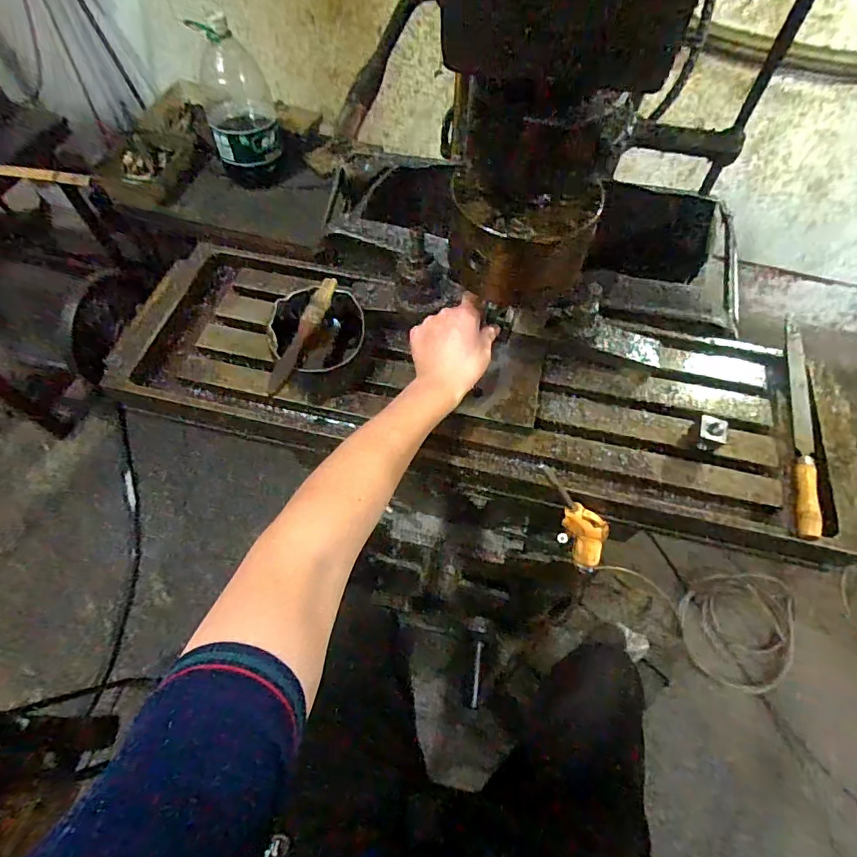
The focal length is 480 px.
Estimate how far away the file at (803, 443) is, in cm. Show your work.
Edge pixels: (791, 319), (811, 540)
Actual size parallel to the image plane ≈ 23.7 cm
Apparent size = sqrt((811 - 791)^2 + (540 - 319)^2) = 222 px
Distance from the camera = focal length * actual size / apparent size = 480 * 23.7 / 222 = 51.2 cm
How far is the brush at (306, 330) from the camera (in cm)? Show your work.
Edge pixels: (334, 278), (271, 396)
Actual size parallel to the image plane ≈ 13.9 cm
Apparent size = sqrt((334 - 271)^2 + (396 - 278)^2) = 134 px
Distance from the camera = focal length * actual size / apparent size = 480 * 13.9 / 134 = 49.8 cm
